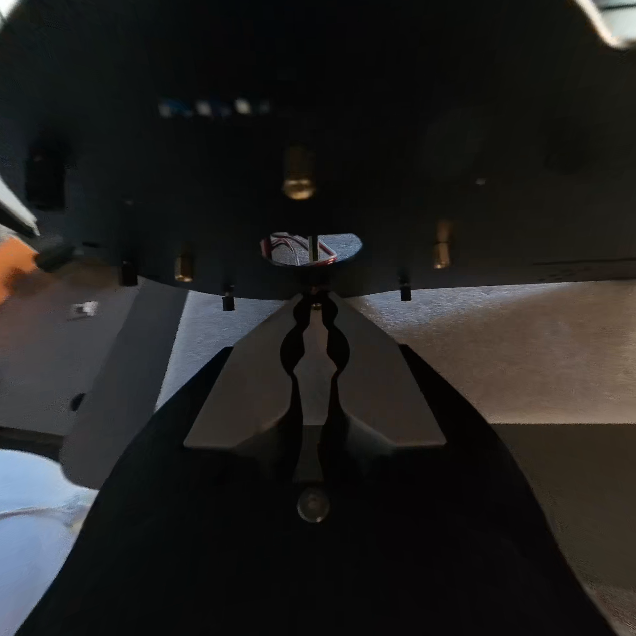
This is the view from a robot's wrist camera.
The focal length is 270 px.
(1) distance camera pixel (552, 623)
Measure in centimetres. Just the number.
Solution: 3.8
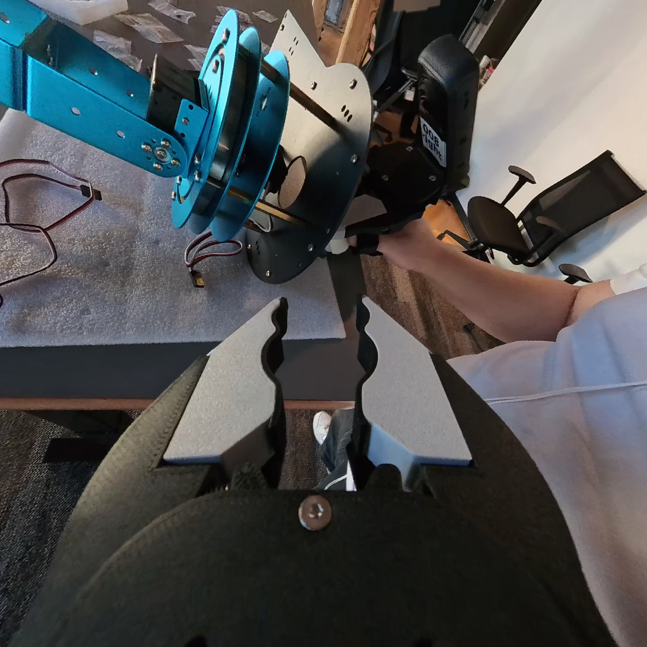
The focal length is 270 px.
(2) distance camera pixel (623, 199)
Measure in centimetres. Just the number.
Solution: 156.0
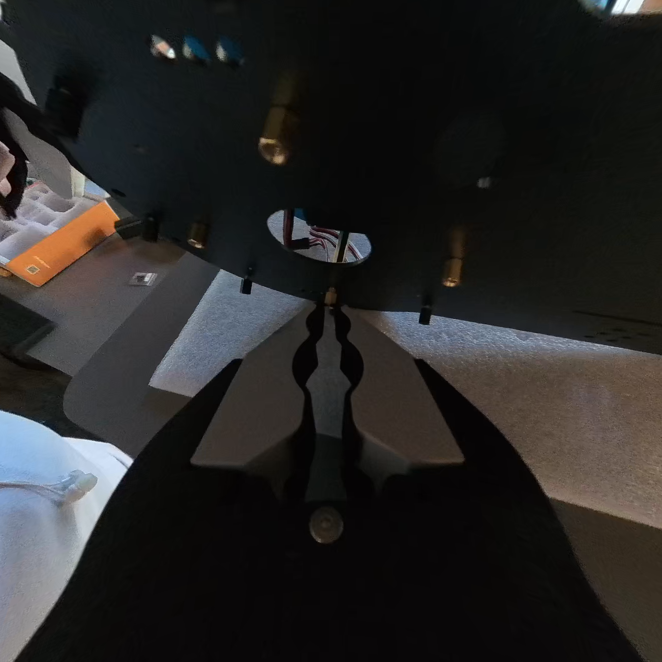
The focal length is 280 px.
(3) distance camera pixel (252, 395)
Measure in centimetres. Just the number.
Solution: 8.2
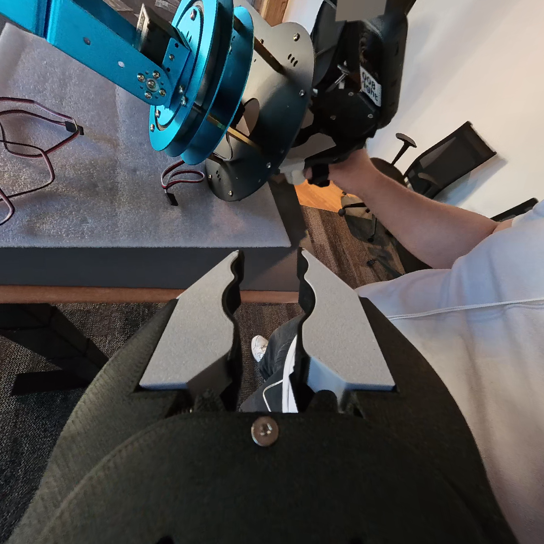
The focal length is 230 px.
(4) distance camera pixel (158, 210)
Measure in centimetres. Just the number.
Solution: 22.0
